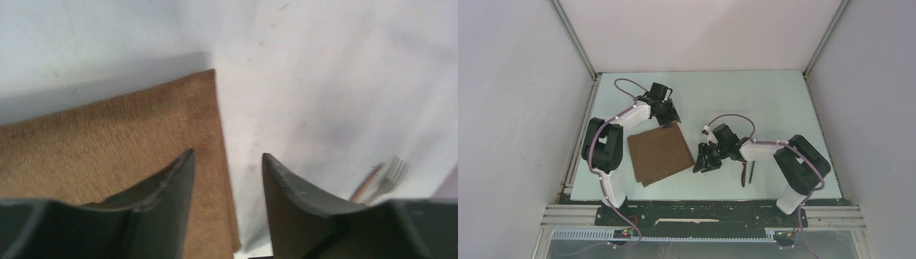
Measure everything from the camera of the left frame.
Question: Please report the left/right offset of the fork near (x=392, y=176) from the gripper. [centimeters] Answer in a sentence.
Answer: I'd say 28.1 cm to the right.

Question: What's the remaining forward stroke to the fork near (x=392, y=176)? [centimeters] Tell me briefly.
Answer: 10.9 cm ahead.

